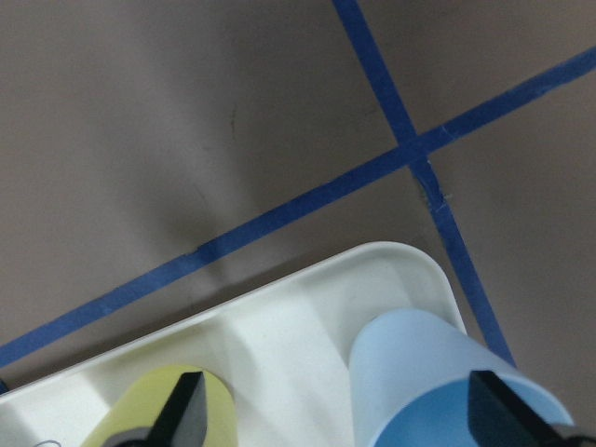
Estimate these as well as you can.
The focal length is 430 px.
distance camera the surface at [235, 84]
Approx. 19.6 cm.
Would you say the surface at [276, 392] sits under 9.1 cm away from the camera? Return a boolean.
False
Range to the surface at [80, 50]?
Approx. 18.9 cm.
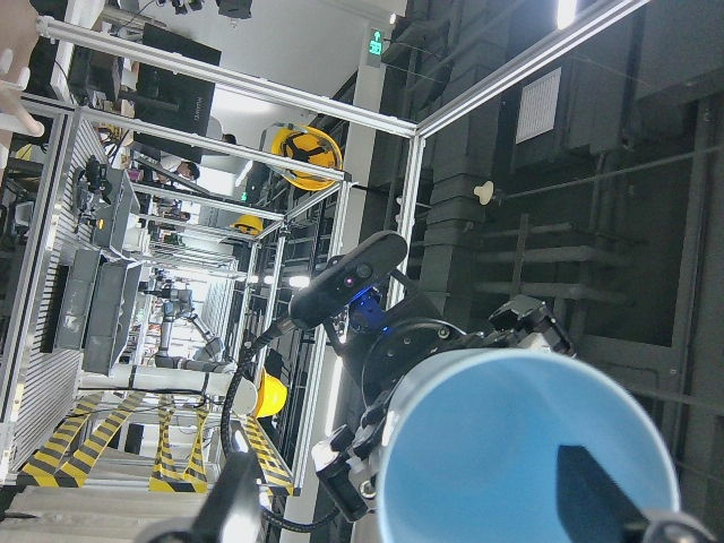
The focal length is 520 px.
distance camera the surface at [403, 513]
Approx. 20.1 cm.
Would you say the surface at [45, 480] sits under 76 cm away from the camera? Return a boolean.
False
Range to the surface at [51, 143]?
Approx. 160.2 cm.
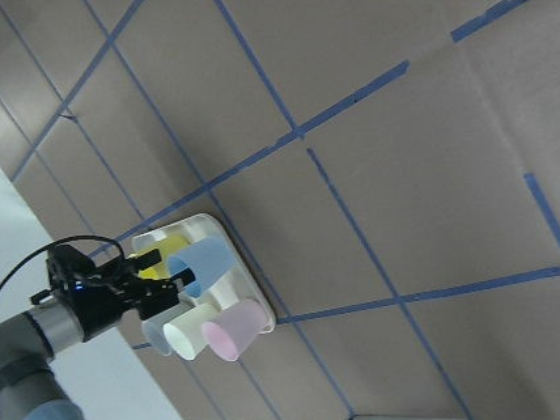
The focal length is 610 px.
distance camera the surface at [452, 94]
Approx. 54.9 cm.
Would you say the surface at [80, 92] sits under 50 cm away from the camera? Return a boolean.
False
Range to the surface at [505, 161]?
Approx. 54.2 cm.
